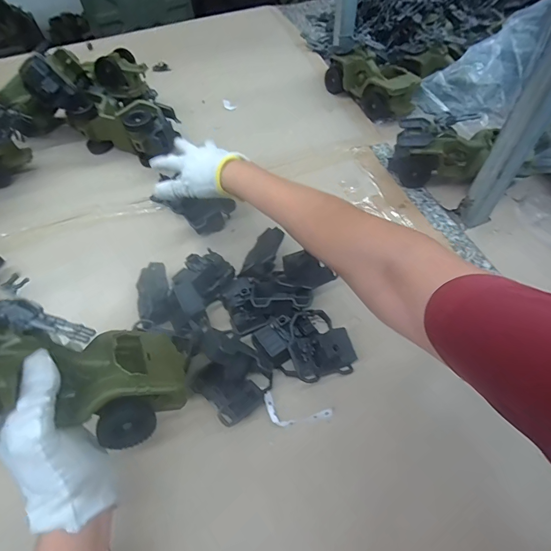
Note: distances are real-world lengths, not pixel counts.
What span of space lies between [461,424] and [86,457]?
0.335 m

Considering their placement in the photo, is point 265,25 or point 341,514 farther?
point 265,25

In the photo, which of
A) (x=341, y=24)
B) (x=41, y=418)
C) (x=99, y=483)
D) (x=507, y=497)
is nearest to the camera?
(x=41, y=418)

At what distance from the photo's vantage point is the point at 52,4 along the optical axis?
1.924 metres

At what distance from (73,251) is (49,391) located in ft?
1.073

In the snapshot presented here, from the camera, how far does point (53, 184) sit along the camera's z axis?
1.933ft

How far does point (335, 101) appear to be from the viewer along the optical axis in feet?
2.223

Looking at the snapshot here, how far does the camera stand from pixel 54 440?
24.2 cm

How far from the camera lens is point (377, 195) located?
534 mm

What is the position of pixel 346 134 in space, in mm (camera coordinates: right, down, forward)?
(126, -249, 624)

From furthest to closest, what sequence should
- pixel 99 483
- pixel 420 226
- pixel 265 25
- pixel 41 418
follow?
pixel 265 25
pixel 420 226
pixel 99 483
pixel 41 418

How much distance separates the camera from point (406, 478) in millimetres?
353

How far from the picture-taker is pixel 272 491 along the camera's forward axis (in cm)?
35.6

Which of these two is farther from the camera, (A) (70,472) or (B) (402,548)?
(B) (402,548)

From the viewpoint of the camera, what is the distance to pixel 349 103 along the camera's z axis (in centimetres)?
67.4

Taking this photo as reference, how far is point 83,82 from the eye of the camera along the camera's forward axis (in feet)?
2.020

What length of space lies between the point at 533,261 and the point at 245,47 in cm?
72.4

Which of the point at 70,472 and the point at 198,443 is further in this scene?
the point at 198,443

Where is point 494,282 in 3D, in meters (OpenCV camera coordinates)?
(0.145, 0.004, 0.234)

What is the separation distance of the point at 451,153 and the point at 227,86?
45.5 cm

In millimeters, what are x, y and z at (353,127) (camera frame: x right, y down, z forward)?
(139, -266, 635)

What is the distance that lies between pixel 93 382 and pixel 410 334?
255 millimetres

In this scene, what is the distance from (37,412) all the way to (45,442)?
20 mm
